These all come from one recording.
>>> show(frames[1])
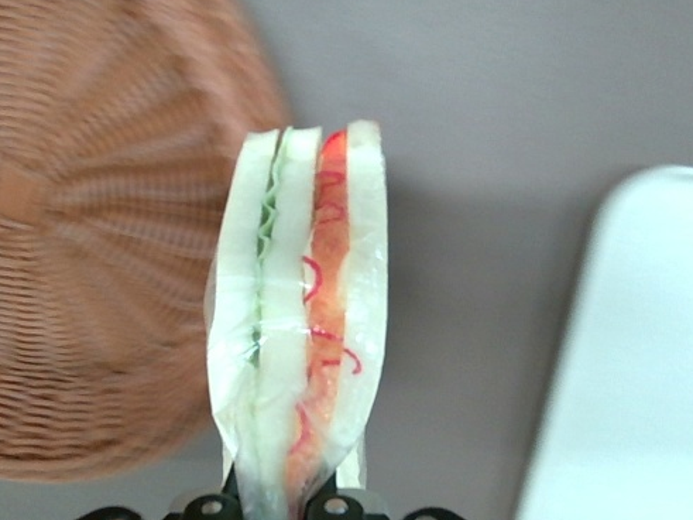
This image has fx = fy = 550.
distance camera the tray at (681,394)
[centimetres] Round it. 31
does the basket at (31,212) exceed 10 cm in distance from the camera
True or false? true
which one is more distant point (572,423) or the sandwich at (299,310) point (572,423)
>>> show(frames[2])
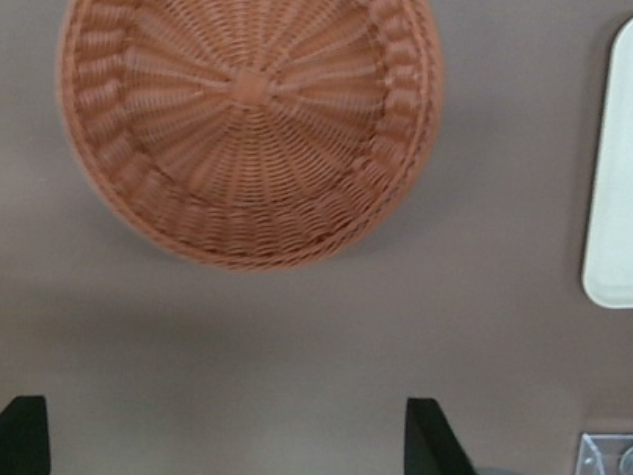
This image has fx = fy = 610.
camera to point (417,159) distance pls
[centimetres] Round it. 47
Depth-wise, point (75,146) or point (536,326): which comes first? point (75,146)
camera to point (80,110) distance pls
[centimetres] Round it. 46
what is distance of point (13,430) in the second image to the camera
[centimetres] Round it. 13
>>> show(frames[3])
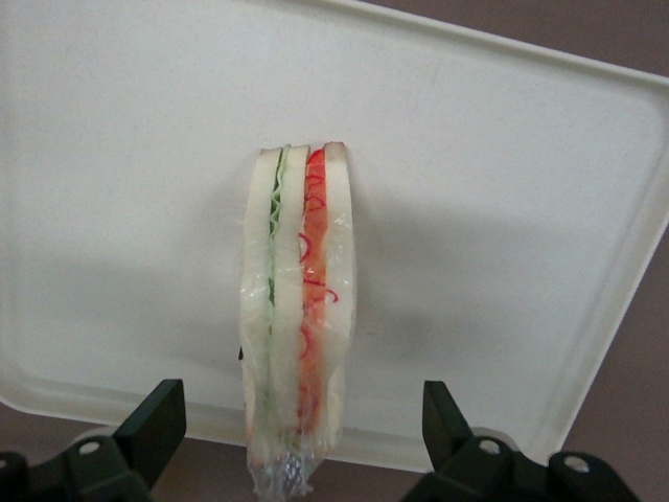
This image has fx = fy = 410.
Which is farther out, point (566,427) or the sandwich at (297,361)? point (566,427)
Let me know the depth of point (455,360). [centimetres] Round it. 26
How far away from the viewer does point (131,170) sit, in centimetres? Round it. 22
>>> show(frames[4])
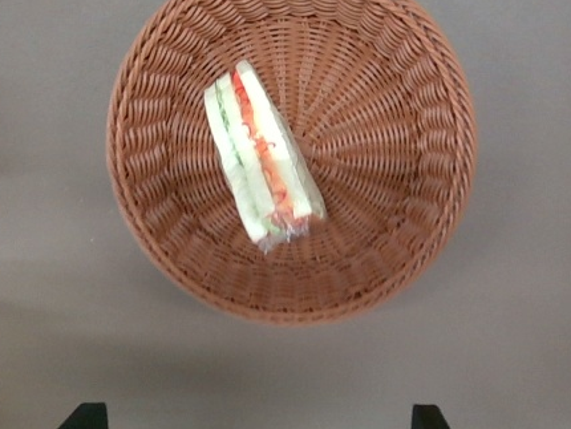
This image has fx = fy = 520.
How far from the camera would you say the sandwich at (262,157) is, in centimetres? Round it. 37
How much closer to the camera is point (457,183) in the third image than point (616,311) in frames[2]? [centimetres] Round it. 37
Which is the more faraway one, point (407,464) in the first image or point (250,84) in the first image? point (407,464) in the first image
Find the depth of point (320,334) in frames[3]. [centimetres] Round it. 17
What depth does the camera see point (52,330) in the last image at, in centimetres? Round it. 53
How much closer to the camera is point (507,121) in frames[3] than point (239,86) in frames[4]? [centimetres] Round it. 19
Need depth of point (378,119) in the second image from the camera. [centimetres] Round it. 51
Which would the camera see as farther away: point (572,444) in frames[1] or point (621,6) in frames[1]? point (572,444) in frames[1]
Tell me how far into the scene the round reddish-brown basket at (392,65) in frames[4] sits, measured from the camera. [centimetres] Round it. 43
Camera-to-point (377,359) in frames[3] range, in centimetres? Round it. 26
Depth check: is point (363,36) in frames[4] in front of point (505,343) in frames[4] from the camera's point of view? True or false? true
